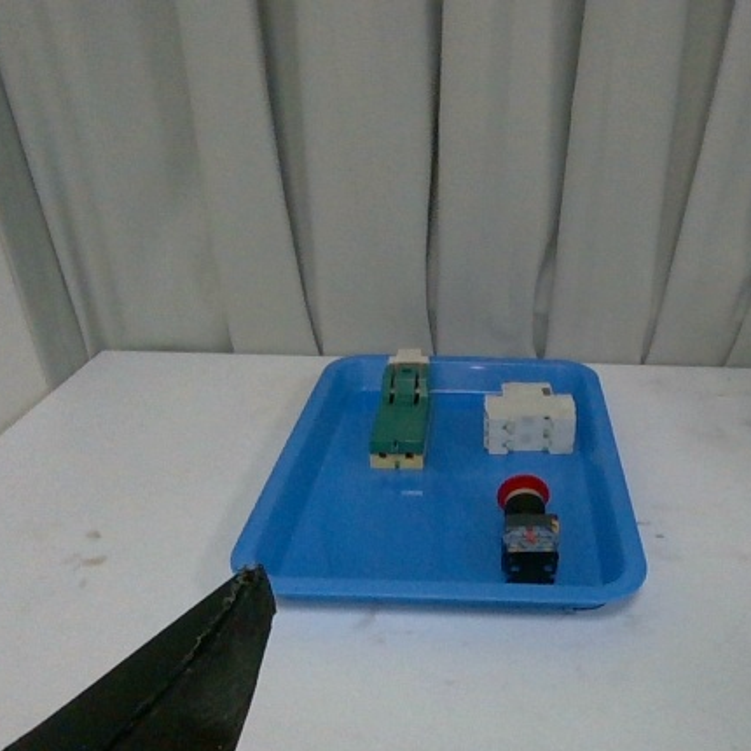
Query: Would you need to subtract from the button at (528, 523)'s x-coordinate to reach the centre's x?
Result: Yes
Query: Someone sees this photo reflected in a mirror. Which half, left or right, should they look at to find the button at (528, 523)?
Result: Left
